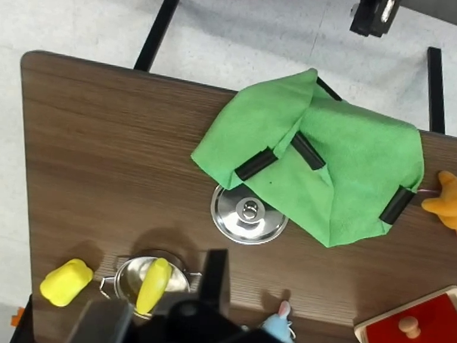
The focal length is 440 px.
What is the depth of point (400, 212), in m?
0.494
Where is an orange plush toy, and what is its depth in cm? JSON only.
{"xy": [449, 206], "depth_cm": 46.3}
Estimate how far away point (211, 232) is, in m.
0.557
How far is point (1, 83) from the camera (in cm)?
120.9
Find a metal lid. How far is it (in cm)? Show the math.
Location: (250, 222)
Opposite edges: (213, 193), (272, 239)
Apparent size = sqrt((272 - 213)**2 + (239 - 193)**2) = 75 px
Physical size ~ 9.2 cm
Depth = focal length * physical size / apparent size = 440 * 9.2 / 75 = 54.0 cm
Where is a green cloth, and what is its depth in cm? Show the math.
Location: (332, 198)
Opposite edges: (227, 104), (390, 198)
Apparent size = sqrt((390 - 227)**2 + (198 - 104)**2) = 188 px
Physical size ~ 20.6 cm
Depth = focal length * physical size / apparent size = 440 * 20.6 / 188 = 48.2 cm
